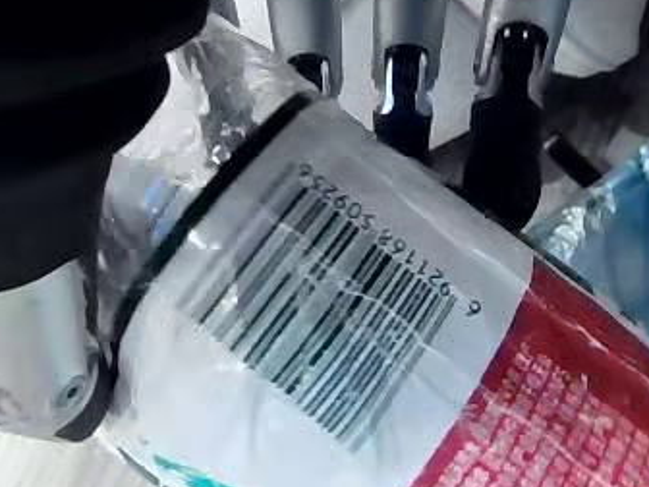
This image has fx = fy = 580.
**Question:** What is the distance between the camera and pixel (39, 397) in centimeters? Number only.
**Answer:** 7.7

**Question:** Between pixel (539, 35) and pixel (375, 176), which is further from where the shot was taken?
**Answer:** pixel (539, 35)

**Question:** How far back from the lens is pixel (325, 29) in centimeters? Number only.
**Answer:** 13.0

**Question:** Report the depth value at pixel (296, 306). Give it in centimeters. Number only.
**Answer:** 7.9

